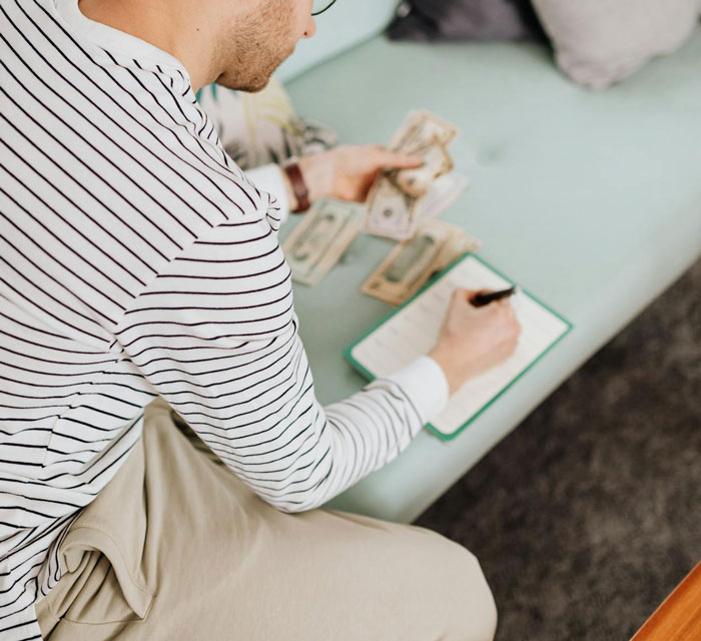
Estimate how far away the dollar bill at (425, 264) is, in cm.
126.7
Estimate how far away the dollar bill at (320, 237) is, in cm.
132.5
